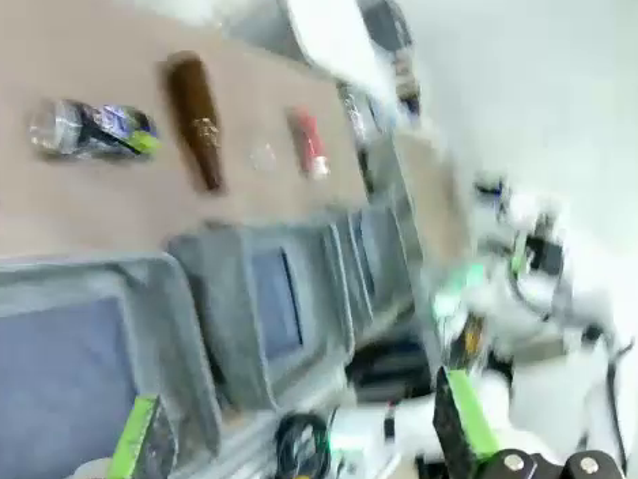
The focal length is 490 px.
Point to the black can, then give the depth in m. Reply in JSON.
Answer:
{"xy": [98, 131], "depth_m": 0.461}

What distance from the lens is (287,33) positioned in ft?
3.794

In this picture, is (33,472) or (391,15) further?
(391,15)

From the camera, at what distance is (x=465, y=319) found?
2163 mm

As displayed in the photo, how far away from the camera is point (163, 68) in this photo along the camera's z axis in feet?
2.122

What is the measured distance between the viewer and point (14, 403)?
1.145ft

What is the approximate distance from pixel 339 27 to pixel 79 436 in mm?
1342

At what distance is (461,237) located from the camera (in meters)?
2.629

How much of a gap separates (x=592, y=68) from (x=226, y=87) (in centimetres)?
324.4

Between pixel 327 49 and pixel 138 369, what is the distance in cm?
104.8

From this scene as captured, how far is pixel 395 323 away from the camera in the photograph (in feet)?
7.087

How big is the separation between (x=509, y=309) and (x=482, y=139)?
1.768 meters

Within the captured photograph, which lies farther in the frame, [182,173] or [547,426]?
[547,426]

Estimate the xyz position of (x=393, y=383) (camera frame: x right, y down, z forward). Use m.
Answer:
(0.357, 0.669, 2.233)

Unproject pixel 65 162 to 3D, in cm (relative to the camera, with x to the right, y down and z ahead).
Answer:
(-26.5, -8.4, 46.9)

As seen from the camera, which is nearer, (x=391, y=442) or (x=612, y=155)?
(x=391, y=442)

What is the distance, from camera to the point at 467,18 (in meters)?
3.354

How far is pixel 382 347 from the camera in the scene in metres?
2.451
